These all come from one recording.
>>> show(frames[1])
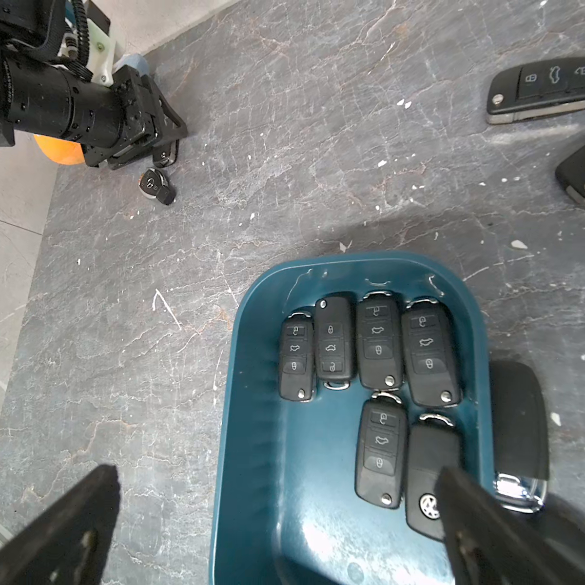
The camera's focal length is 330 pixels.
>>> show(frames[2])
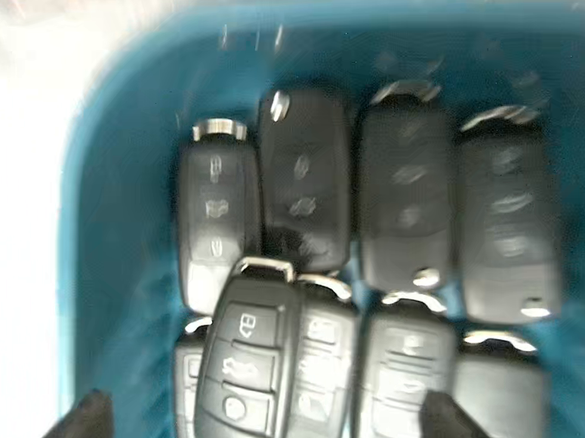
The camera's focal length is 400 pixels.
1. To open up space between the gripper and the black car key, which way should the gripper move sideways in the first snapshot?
left
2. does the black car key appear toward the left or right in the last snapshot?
right
